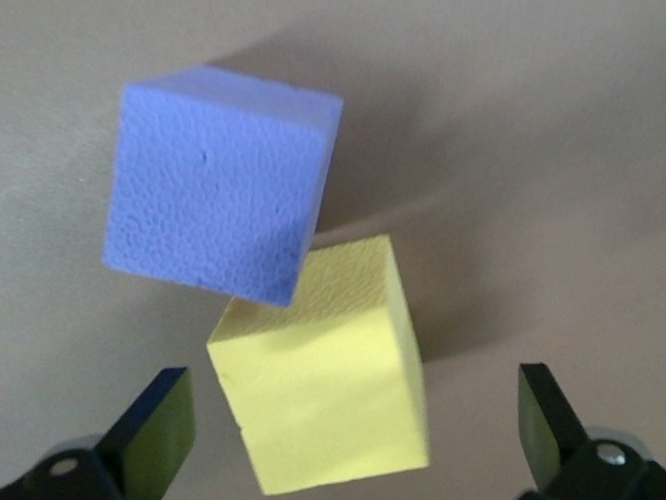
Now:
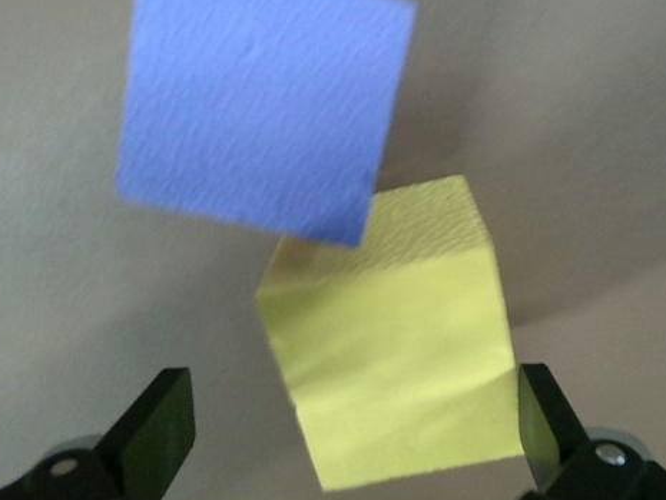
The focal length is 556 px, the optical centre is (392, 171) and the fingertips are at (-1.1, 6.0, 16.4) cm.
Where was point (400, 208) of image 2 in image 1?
[332, 265]
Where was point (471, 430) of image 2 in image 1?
[380, 448]
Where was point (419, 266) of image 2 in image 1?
[333, 321]
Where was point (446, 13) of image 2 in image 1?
[375, 105]
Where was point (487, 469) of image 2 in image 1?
[397, 477]
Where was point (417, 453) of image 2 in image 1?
[338, 466]
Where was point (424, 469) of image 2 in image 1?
[344, 478]
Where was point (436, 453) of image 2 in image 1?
[353, 466]
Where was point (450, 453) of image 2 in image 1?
[364, 466]
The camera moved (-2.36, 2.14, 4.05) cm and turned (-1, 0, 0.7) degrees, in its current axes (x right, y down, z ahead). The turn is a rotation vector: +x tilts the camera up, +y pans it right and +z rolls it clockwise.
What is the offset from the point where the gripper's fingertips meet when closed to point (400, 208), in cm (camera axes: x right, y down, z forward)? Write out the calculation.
Same point in image 1: (332, 265)
Lens distortion: small
Corrected for the turn = (332, 265) rotated by (1, 0, -0.7) degrees = (333, 256)
Shift in x = 333 − 400 = -67 px
Pixels from centre = 333 − 392 = -59 px
Depth = (focal length × move right − pixels from centre × move ahead) / shift = (556 × (-2.36) − (-59) × 4.05) / (-67) = (-1312.16 − (-238.95)) / (-67) = -1073.21 / (-67) = 16.0 cm
Right of the camera = (x − centre x) × depth / focal length = (400 − 392) × 16.0 / 556 = 0.2 cm
Down from the camera = (y − centre y) × depth / focal length = (208 − 171) × 16.0 / 556 = 1.1 cm
From the fingertips = (right, down, depth) − fingertips = (0.2, 1.1, 16.0) − (-1.1, 6.0, 16.4) = (1.3, -4.9, -0.4) cm
Between the fingers? no
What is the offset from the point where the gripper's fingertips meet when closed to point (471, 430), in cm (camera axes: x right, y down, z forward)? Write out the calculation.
Same point in image 1: (380, 448)
Lens distortion: small
Corrected for the turn = (380, 448) rotated by (1, 0, -0.7) degrees = (383, 436)
Shift in x = 383 − 471 = -88 px
Pixels from centre = 383 − 392 = -9 px
Depth = (focal length × move right − pixels from centre × move ahead) / shift = (556 × (-2.36) − (-9) × 4.05) / (-88) = (-1312.16 − (-36.45)) / (-88) = -1275.71 / (-88) = 14.5 cm
Right of the camera = (x − centre x) × depth / focal length = (471 − 392) × 14.5 / 556 = 2.1 cm
Down from the camera = (y − centre y) × depth / focal length = (430 − 171) × 14.5 / 556 = 6.8 cm
From the fingertips = (right, down, depth) − fingertips = (2.1, 6.8, 14.5) − (-1.1, 6.0, 16.4) = (3.2, 0.8, -1.9) cm
Between the fingers? maybe
